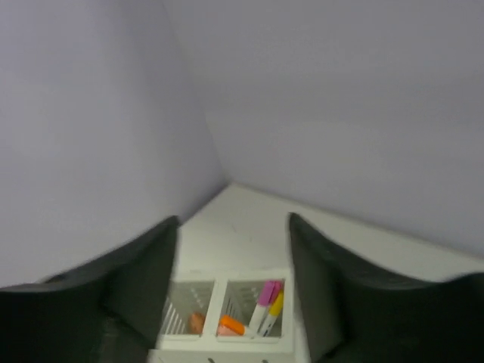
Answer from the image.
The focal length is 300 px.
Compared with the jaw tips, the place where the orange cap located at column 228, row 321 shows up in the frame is lower.
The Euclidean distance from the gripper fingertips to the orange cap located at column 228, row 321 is 9 inches.
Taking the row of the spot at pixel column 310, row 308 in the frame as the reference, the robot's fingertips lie above it.
